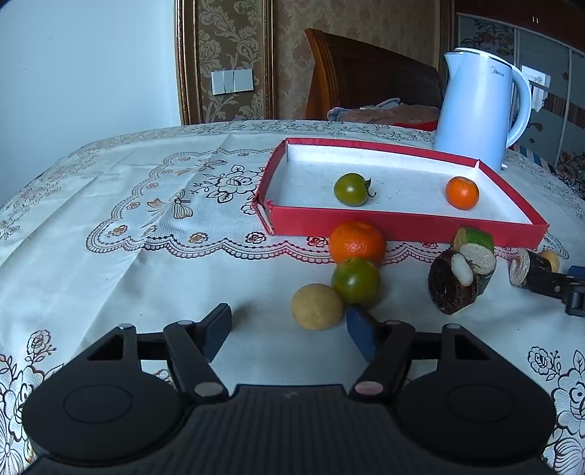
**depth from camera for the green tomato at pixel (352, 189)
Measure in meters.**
0.265 m

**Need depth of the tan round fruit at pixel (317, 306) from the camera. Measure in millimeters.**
155 mm

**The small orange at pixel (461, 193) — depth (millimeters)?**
270 mm

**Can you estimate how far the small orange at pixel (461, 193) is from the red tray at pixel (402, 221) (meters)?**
0.124 m

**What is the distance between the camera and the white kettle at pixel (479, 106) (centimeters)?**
35.0 cm

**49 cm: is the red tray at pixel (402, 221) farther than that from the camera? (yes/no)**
no

